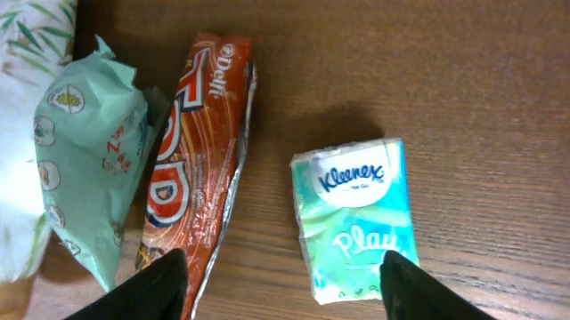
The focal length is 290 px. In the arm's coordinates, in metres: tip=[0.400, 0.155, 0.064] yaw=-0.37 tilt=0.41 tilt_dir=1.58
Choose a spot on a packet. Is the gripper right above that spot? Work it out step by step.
Packet: pixel (353, 212)
Where the gripper would land: (297, 227)
Offset right in the picture ≈ 0.026 m
Offset up in the picture ≈ 0.010 m
Picture right, in the arm's axes = (cos(yaw), sin(yaw)) = (cos(-0.37), sin(-0.37)) = (0.932, -0.362)
Picture up, in the arm's axes = (-sin(yaw), cos(yaw)) = (0.362, 0.932)
Move = offset right × picture right + offset up × picture up = 0.026 × (0.932, -0.362) + 0.010 × (0.362, 0.932) = (0.028, 0.000) m
New position = tip + move = (0.400, 0.155) + (0.028, 0.000) = (0.428, 0.155) m
Length of the move = √(0.028² + 0.000²) = 0.028 m
Lined up (within 0.02 m)? 0.028 ≥ 0.02, so no
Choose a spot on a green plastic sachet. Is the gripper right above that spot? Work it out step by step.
Green plastic sachet: pixel (93, 132)
Where the gripper would land: (297, 227)
Offset right in the picture ≈ -0.093 m
Offset up in the picture ≈ 0.044 m
Picture right, in the arm's axes = (cos(yaw), sin(yaw)) = (cos(-0.37), sin(-0.37)) = (0.932, -0.362)
Picture up, in the arm's axes = (-sin(yaw), cos(yaw)) = (0.362, 0.932)
Move = offset right × picture right + offset up × picture up = -0.093 × (0.932, -0.362) + 0.044 × (0.362, 0.932) = (-0.071, 0.075) m
New position = tip + move = (0.400, 0.155) + (-0.071, 0.075) = (0.329, 0.230) m
Length of the move = √((-0.071)² + 0.075²) = 0.103 m
Lined up (within 0.02 m)? 0.103 ≥ 0.02, so no
